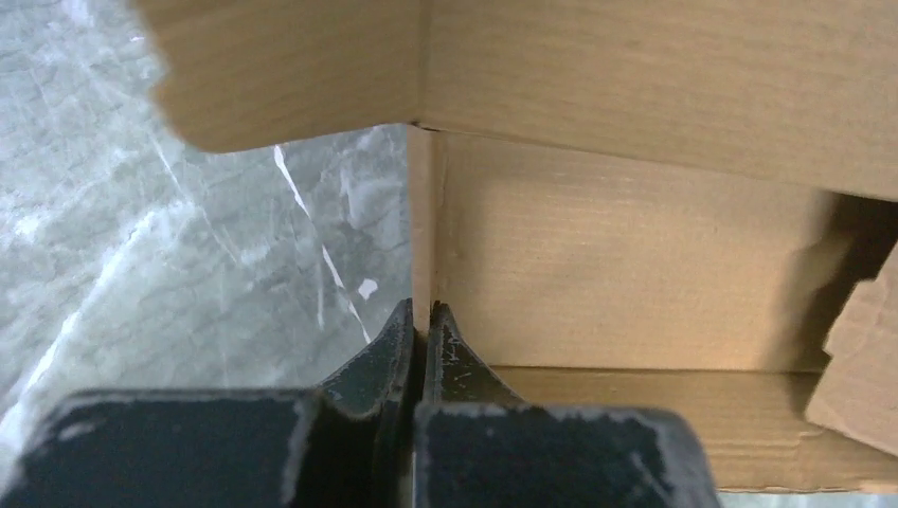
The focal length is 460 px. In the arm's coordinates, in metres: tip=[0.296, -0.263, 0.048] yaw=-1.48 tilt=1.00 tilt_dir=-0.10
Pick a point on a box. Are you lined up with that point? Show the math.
Box: pixel (649, 286)
Where the gripper would land if it went straight down: (408, 307)
Offset right in the image ~ 0.083 m
Offset up in the image ~ 0.009 m
Image right, in the arm's axes = (cos(yaw), sin(yaw)) = (cos(-1.48), sin(-1.48)) = (0.091, -0.996)
Image up, in the arm's axes = (-sin(yaw), cos(yaw)) = (0.996, 0.091)
Move = offset right * image right + offset up * image up = 0.083 * (0.091, -0.996) + 0.009 * (0.996, 0.091) = (0.017, -0.082) m
Goal = tip + move = (0.296, -0.263) + (0.017, -0.082) = (0.313, -0.345) m
Length of the move = sqrt(0.017**2 + (-0.082)**2) = 0.084 m
Lined up (within 0.02 m)? 0.084 >= 0.02, so no
